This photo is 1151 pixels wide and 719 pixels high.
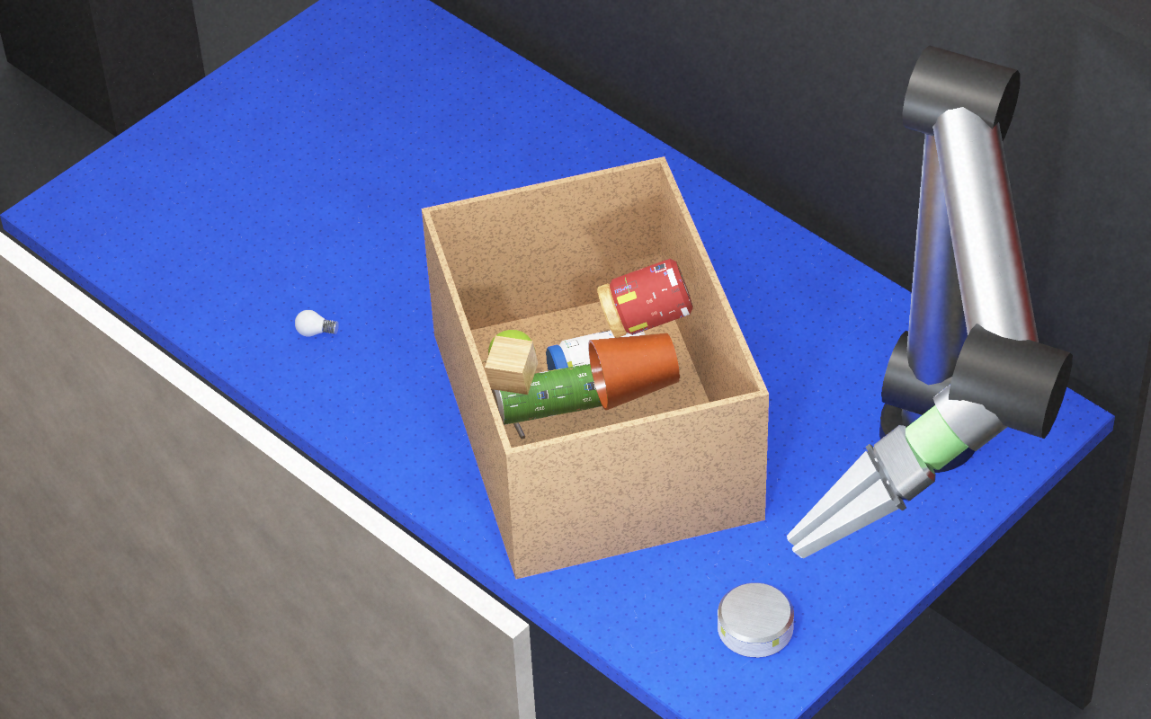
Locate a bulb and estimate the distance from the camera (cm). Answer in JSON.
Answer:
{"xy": [314, 323], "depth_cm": 338.6}

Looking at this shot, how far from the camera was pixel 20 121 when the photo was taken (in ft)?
15.21

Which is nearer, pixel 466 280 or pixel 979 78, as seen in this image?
pixel 979 78

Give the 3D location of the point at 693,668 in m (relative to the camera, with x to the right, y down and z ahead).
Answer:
(0.132, 0.343, 3.047)

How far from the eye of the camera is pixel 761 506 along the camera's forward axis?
316.6 centimetres

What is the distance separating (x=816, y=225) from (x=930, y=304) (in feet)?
1.69

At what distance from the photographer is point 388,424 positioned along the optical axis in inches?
130.12

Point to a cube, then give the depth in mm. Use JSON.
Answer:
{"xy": [511, 365], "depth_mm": 3153}

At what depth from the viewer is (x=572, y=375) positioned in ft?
10.54

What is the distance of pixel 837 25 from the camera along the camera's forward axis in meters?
3.28

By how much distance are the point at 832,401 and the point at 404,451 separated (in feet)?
1.70

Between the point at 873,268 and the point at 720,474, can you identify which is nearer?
the point at 720,474

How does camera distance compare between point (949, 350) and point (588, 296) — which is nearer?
point (949, 350)

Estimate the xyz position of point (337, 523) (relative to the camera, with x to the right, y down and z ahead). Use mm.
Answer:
(-217, 150, 2499)

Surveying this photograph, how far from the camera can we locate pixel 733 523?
3175 millimetres

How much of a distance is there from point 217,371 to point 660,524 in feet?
2.01

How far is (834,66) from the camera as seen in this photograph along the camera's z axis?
3.33 meters

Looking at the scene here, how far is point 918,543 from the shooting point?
3.16m

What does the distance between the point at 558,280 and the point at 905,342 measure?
0.46 metres
